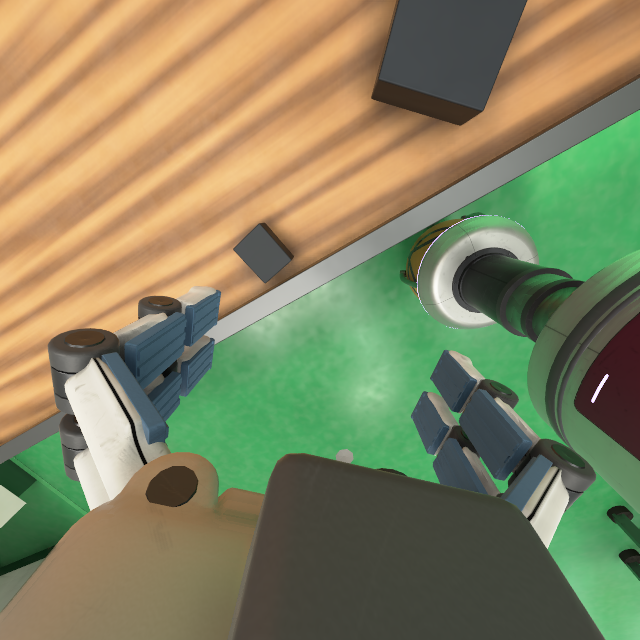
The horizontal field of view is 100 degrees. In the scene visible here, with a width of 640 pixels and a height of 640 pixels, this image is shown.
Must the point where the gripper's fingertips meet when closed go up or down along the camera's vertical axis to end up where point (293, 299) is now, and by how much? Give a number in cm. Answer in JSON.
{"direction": "up", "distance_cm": 5.0}

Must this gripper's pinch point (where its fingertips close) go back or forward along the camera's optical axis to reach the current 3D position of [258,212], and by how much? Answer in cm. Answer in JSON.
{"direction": "forward", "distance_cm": 20.4}

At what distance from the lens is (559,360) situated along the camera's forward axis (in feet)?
1.13

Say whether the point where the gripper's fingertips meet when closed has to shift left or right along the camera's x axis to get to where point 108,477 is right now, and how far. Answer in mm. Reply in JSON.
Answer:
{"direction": "left", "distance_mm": 43}

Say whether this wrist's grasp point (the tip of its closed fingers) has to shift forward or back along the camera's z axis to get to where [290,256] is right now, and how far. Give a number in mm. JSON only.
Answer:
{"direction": "forward", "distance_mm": 203}

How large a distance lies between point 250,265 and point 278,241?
0.158 ft

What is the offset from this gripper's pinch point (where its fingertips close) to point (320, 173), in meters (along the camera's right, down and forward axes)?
(-0.002, -0.204, 0.185)

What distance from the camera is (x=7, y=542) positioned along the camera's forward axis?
6.827 feet

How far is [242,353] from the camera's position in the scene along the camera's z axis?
1377 mm

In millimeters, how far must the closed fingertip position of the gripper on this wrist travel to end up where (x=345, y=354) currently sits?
1227

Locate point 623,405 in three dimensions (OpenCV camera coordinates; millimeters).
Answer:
(306, 86, 269)

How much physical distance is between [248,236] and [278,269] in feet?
0.18

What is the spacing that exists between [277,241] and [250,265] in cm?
4.7

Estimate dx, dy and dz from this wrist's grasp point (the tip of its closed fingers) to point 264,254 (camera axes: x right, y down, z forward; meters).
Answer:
(-0.074, -0.106, 0.195)

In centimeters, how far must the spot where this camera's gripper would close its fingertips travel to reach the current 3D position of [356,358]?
124.4

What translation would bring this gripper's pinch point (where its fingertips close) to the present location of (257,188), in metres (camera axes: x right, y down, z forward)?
(-0.082, -0.190, 0.194)

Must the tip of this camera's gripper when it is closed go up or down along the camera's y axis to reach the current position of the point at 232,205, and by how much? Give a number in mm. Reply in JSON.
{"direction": "up", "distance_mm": 172}

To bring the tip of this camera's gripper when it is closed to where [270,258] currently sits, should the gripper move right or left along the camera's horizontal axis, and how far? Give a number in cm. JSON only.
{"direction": "left", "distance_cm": 6.6}

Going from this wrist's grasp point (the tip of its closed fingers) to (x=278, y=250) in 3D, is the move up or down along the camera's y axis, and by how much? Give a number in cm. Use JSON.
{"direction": "up", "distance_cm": 11.0}

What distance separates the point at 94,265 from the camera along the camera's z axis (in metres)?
0.39
